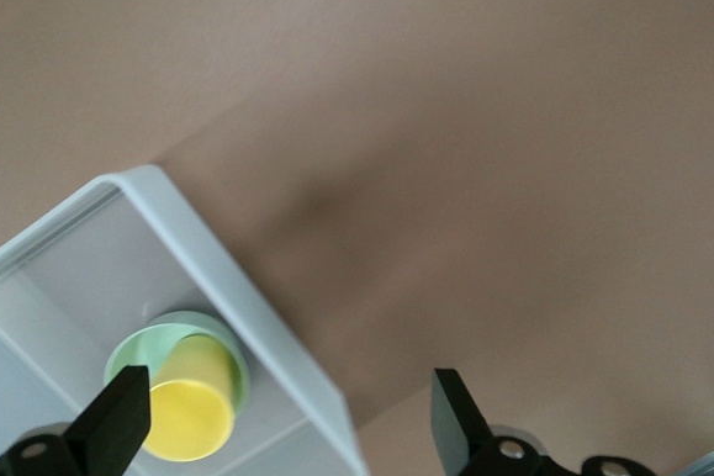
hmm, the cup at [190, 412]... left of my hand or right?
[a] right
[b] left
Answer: [b]
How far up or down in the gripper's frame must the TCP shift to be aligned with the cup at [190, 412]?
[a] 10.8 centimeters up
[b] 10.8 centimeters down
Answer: [b]
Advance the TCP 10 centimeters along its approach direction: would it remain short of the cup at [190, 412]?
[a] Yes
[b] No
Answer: [a]
